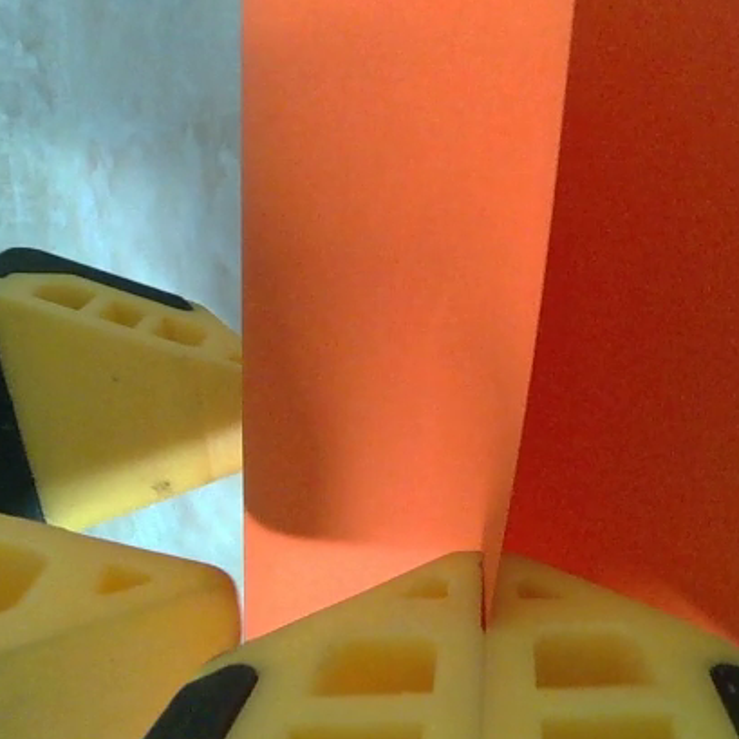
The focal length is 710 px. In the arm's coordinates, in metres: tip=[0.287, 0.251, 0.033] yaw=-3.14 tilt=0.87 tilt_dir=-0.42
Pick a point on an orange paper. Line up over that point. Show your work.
Orange paper: at (409, 6)
Going straight down, the gripper lands at: (586, 540)
Offset right in the image: about -0.006 m
Offset up in the image: about 0.073 m
Image right, in the arm's axes = (cos(yaw), sin(yaw)) = (cos(-3.14), sin(-3.14)) = (-1.000, -0.002)
Image up, in the arm's axes = (-sin(yaw), cos(yaw)) = (0.002, -1.000)
Move = offset right * image right + offset up * image up = -0.006 * (-1.000, -0.002) + 0.073 * (0.002, -1.000) = (0.006, -0.073) m
New position = tip + move = (0.287, 0.251) + (0.006, -0.073) = (0.293, 0.178) m
Distance to move = sqrt(0.006^2 + (-0.073)^2) = 0.073 m
Lined up already (within 0.02 m)? 0.073 >= 0.02, so no
